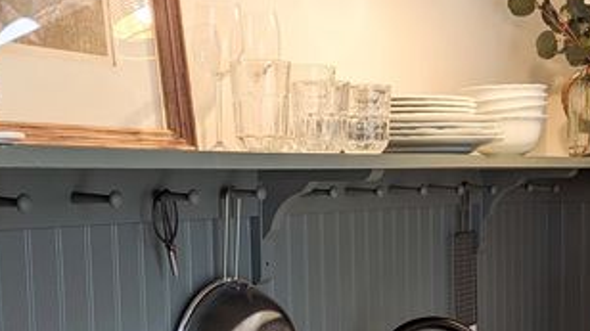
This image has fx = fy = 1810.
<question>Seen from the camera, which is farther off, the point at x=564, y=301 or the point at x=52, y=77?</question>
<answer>the point at x=564, y=301</answer>
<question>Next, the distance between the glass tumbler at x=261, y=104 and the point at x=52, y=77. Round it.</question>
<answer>Around 35 cm, point to point.</answer>
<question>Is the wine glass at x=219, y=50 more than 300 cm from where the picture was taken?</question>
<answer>No.</answer>
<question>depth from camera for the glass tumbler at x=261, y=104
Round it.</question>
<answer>About 247 cm.</answer>
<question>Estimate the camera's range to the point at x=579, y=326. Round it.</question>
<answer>About 370 cm from the camera.</answer>
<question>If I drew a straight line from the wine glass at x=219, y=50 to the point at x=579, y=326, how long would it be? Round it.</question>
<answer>Roughly 144 cm in a straight line.</answer>
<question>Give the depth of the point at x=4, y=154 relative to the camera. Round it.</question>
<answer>It's 187 cm away.</answer>
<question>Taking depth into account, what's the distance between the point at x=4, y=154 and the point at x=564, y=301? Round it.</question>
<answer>About 202 cm.</answer>
